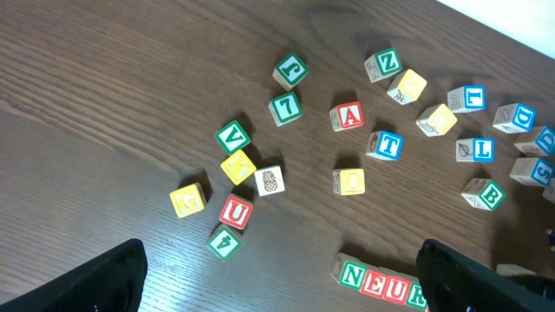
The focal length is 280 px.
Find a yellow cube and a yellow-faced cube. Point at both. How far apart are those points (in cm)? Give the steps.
Yellow cube: pixel (187, 198), depth ≈ 31.2 cm
Yellow-faced cube: pixel (238, 165), depth ≈ 32.0 cm
Difference in the image plane ≈ 6.5 cm
Depth difference = 32.0 - 31.2 = 0.8 cm
Total distance = √(difference in the image plane² + depth difference²) = √(6.5² + 0.8²) = 6.5 cm
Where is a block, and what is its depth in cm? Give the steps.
Location: (515, 115)
Opposite edges: (514, 104), (514, 133)
Size in pixels = 133 - 104 = 29 px
Physical size ≈ 3.9 cm
Distance = focal length · physical size / size in pixels = 280 · 3.9 / 29 = 37.7 cm
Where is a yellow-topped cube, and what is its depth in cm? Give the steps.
Location: (409, 83)
Opposite edges: (395, 79), (418, 96)
Size in pixels = √((418 - 395)² + (96 - 79)²) = 29 px
Physical size ≈ 3.6 cm
Distance = focal length · physical size / size in pixels = 280 · 3.6 / 29 = 34.8 cm
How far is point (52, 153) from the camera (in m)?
0.32
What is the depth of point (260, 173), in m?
0.32
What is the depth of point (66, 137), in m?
0.33
